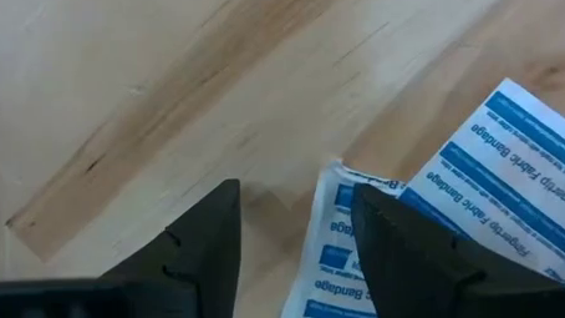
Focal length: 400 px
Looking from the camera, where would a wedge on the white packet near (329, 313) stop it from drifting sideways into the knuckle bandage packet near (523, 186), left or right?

Right.

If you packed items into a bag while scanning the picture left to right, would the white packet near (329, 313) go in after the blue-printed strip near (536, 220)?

No.

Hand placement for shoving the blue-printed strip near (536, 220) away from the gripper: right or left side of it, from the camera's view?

Left.

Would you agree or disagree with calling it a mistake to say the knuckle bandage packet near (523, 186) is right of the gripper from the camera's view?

Disagree.

